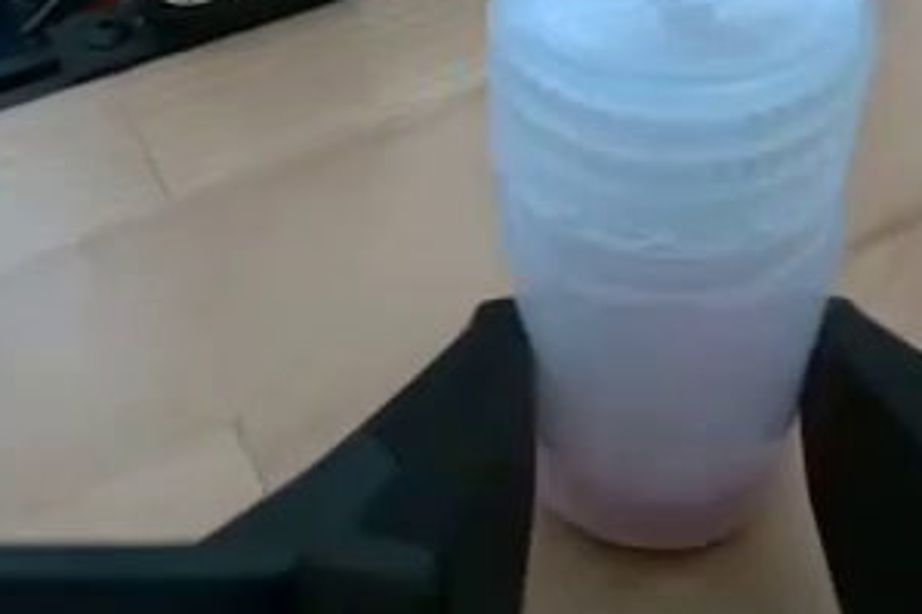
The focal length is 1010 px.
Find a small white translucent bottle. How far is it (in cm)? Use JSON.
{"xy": [673, 226], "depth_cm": 8.2}
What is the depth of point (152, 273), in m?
0.148
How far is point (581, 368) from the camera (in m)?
0.095
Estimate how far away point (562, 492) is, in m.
0.109
